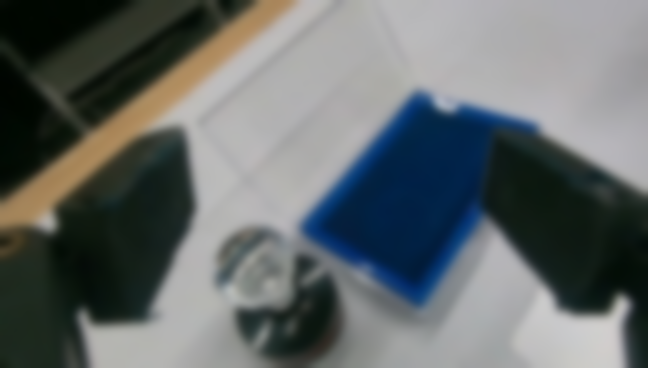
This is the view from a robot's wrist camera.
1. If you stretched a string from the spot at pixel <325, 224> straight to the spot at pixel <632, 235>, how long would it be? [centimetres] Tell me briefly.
Best guess: 16.5 cm.
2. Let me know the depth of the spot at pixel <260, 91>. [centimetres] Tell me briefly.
The depth is 20.8 cm.
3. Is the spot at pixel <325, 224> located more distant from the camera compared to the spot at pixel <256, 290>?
yes
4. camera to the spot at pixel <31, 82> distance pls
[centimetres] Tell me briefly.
Estimated at 133.3 cm.
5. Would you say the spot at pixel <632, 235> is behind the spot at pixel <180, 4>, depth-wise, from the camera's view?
no
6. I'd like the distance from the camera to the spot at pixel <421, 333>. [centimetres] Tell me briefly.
It's about 19.0 cm away.
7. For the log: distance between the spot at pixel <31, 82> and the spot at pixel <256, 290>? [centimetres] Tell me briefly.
Looks like 160.5 cm.
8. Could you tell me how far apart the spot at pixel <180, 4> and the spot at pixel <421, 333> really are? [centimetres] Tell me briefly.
Straight line: 181.5 cm.
